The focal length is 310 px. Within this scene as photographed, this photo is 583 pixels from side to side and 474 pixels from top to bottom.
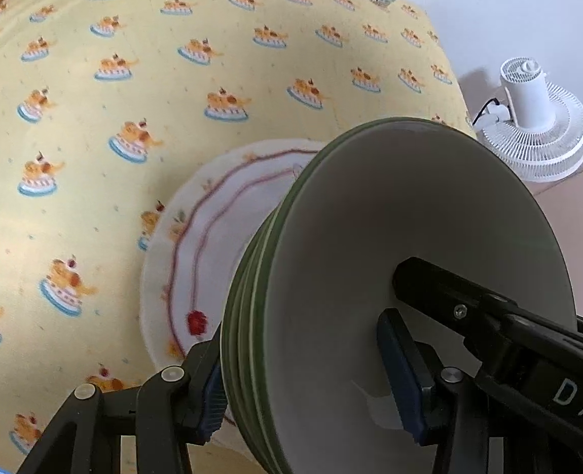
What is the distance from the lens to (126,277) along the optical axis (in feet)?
0.593

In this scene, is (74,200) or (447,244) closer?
(447,244)

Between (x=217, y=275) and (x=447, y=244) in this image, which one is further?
(x=217, y=275)

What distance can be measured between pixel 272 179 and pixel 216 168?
1.36 inches

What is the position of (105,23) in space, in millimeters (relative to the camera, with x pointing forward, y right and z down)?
(227, -202, -223)

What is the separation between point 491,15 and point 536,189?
30.63 inches

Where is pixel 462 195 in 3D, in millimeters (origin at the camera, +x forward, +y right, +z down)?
(105, 64, -15)

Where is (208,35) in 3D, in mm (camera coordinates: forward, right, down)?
(260, -87, -202)

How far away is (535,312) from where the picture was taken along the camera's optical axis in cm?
9.6

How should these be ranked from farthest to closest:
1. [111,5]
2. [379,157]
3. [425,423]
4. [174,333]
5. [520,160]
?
1. [520,160]
2. [111,5]
3. [174,333]
4. [379,157]
5. [425,423]

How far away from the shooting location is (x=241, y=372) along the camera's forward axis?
63mm

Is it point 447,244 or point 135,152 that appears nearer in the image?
point 447,244

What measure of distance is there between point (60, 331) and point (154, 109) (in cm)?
18.0

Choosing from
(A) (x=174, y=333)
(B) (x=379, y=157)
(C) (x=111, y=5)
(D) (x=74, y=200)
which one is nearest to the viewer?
(B) (x=379, y=157)

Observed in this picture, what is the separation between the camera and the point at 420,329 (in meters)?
0.123

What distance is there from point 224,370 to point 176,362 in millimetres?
81

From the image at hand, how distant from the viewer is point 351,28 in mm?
338

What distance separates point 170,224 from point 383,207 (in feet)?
0.367

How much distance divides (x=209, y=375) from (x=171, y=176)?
0.165 m

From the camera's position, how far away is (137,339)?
17.1 cm

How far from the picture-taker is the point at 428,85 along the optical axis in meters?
0.352

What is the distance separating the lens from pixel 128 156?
20.3 cm

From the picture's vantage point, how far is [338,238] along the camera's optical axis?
0.104 meters
